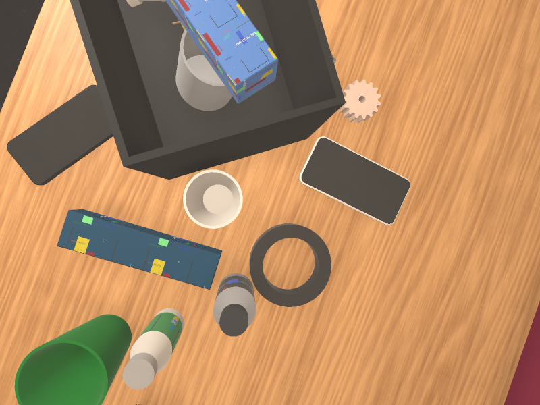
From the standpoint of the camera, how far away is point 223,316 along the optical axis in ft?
1.084

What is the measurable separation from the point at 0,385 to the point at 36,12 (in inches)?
57.33

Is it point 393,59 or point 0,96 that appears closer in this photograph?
point 393,59

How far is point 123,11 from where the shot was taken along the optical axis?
1.403ft

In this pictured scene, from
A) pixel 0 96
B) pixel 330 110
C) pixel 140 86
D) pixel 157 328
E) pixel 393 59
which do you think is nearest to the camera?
pixel 330 110

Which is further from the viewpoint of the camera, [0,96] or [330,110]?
[0,96]

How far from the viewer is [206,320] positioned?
443mm

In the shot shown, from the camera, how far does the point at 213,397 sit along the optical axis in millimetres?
445

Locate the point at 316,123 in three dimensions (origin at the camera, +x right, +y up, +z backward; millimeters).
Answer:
(50, 85, -344)

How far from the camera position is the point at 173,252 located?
1.316 ft

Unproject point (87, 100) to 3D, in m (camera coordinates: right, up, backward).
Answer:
(-0.240, 0.133, -0.419)

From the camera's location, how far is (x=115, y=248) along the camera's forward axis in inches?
15.54

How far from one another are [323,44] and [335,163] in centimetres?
19.2

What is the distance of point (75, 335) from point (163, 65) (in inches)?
13.57

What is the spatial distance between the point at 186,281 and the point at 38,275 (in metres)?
0.202

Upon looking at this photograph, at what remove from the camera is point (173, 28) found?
0.434m

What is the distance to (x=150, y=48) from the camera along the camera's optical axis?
43.1 cm
